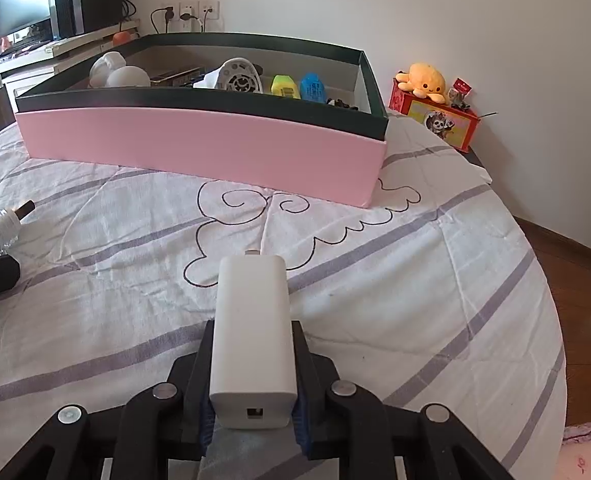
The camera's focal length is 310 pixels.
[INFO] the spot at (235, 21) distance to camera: 103.1 cm
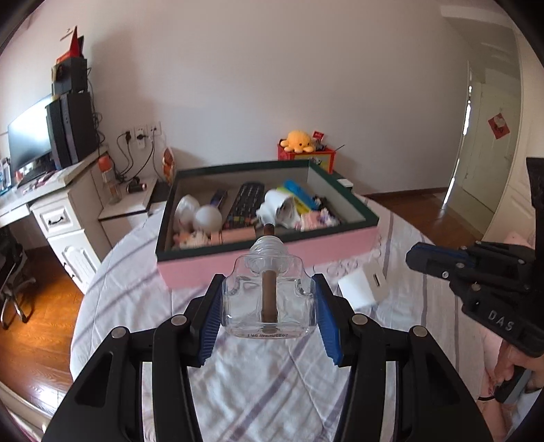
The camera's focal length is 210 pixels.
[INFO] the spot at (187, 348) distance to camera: 6.2 cm
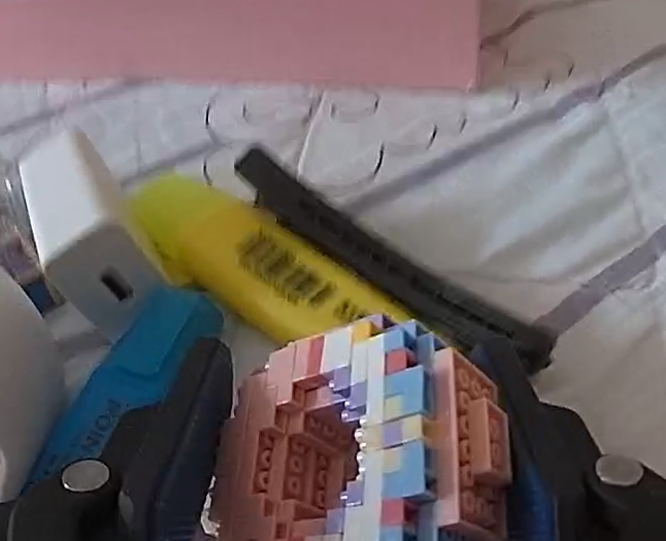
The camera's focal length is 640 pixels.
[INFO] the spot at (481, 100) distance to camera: 22.3 cm
